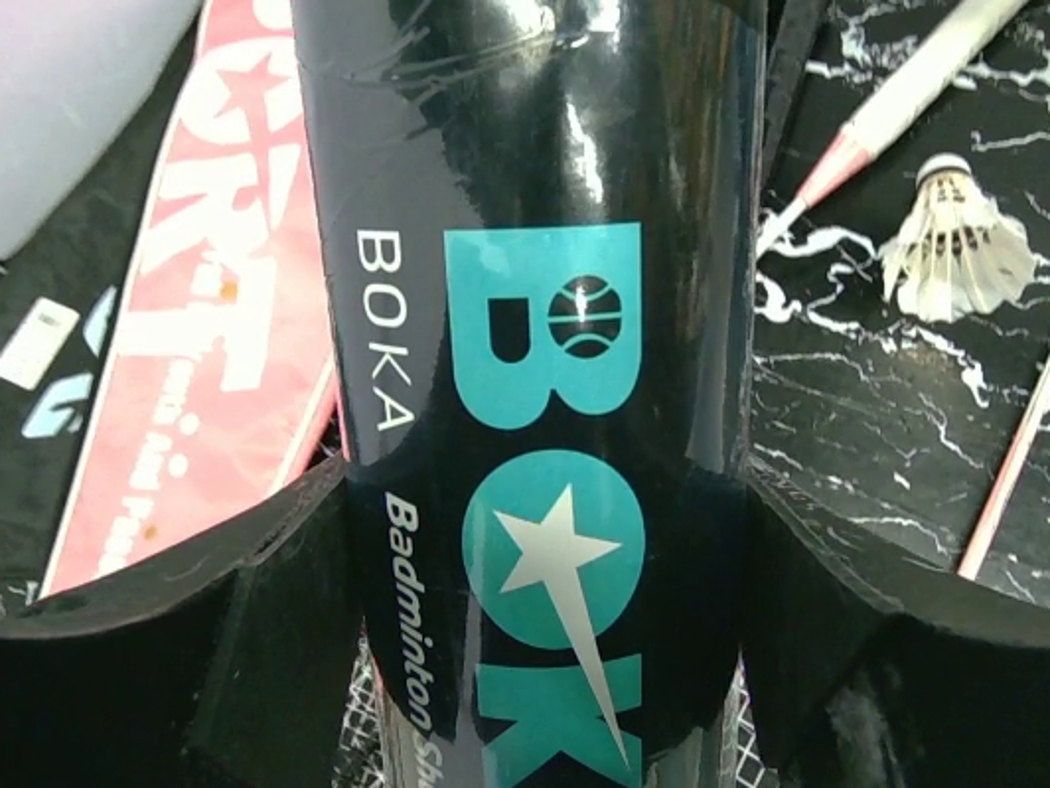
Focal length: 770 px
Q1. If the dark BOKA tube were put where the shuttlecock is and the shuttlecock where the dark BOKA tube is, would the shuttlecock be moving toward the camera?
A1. yes

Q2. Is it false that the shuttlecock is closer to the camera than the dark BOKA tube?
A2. yes

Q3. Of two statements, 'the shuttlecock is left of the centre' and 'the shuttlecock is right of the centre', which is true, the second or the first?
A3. the second

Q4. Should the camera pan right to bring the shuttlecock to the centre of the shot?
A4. yes

